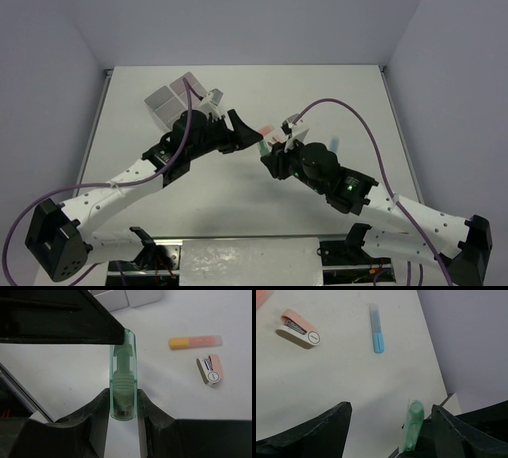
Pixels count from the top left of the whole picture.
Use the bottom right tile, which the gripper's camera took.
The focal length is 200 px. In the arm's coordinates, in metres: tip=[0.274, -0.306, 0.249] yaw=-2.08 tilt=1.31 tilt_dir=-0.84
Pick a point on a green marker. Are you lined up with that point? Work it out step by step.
Green marker: at (414, 427)
Where the gripper would land, going straight down: (271, 423)
Offset right in the picture ≈ 0.020 m
Offset up in the picture ≈ -0.013 m
Picture right, in the arm's axes = (cos(yaw), sin(yaw)) = (cos(-2.08), sin(-2.08)) = (-0.487, -0.873)
Picture up, in the arm's axes = (-sin(yaw), cos(yaw)) = (0.873, -0.487)
Move = offset right × picture right + offset up × picture up = 0.020 × (-0.487, -0.873) + (-0.013) × (0.873, -0.487) = (-0.021, -0.011) m
Goal = tip + move = (0.274, -0.306) + (-0.021, -0.011) = (0.253, -0.317) m
Length of the move = √((-0.021)² + (-0.011)²) = 0.024 m
Lined up (within 0.02 m)? 0.024 ≥ 0.02, so no
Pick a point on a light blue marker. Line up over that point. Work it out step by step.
Light blue marker: at (377, 327)
Where the gripper would land, going straight down: (271, 423)
Offset right in the picture ≈ 0.182 m
Offset up in the picture ≈ 0.232 m
Picture right, in the arm's axes = (cos(yaw), sin(yaw)) = (cos(-2.08), sin(-2.08)) = (-0.487, -0.873)
Picture up, in the arm's axes = (-sin(yaw), cos(yaw)) = (0.873, -0.487)
Move = offset right × picture right + offset up × picture up = 0.182 × (-0.487, -0.873) + 0.232 × (0.873, -0.487) = (0.114, -0.272) m
Goal = tip + move = (0.274, -0.306) + (0.114, -0.272) = (0.388, -0.578) m
Length of the move = √(0.114² + (-0.272)²) = 0.295 m
Lined up before the move (within 0.02 m)? 0.295 ≥ 0.02, so no
